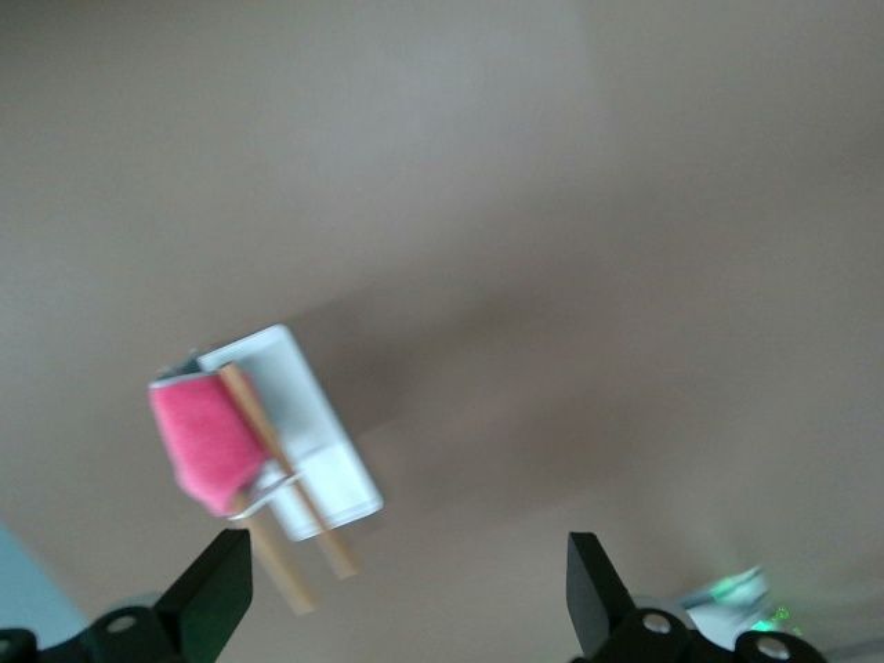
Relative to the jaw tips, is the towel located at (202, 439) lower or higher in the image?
Higher

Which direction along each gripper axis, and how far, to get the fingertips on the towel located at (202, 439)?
Left: 7.3 in / down: 1.7 in / forward: 10.2 in

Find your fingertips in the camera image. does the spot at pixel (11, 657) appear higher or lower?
Lower

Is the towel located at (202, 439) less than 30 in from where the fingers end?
Yes

